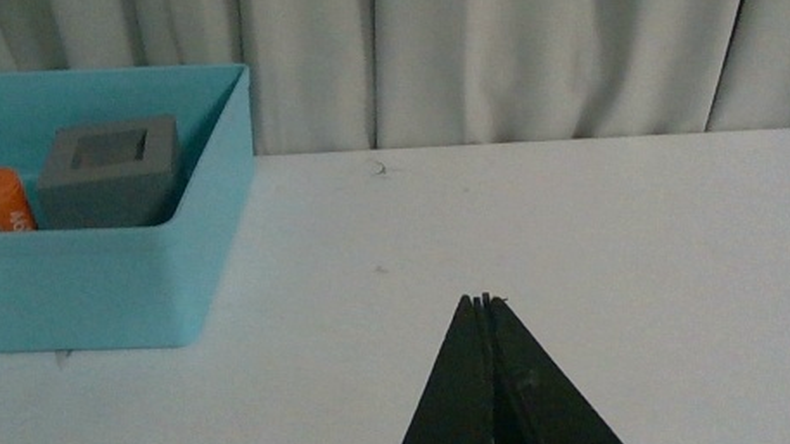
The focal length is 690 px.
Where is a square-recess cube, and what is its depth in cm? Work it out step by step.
Pixel: (111, 173)
Opposite edges: (39, 177), (177, 169)
Size in pixels = sqrt((177 - 39)**2 + (177 - 169)**2) = 138 px
Actual size ~ 9.5 cm
Depth = focal length * actual size / size in pixels = 690 * 9.5 / 138 = 47.5 cm
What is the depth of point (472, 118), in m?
0.662
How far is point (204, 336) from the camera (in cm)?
47.0
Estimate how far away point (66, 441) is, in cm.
40.0
